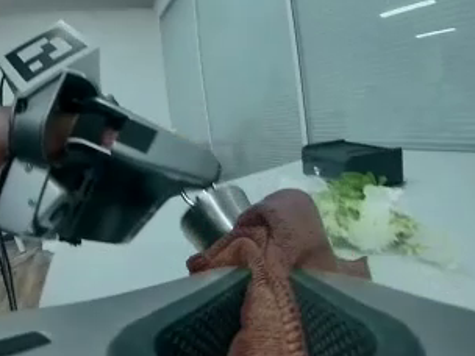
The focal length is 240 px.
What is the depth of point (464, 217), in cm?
28.3
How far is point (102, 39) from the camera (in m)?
2.423
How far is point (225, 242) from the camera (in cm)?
12.0
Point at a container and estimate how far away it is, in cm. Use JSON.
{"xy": [216, 216], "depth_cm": 14.9}
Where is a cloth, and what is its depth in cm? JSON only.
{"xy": [269, 303], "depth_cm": 9.5}
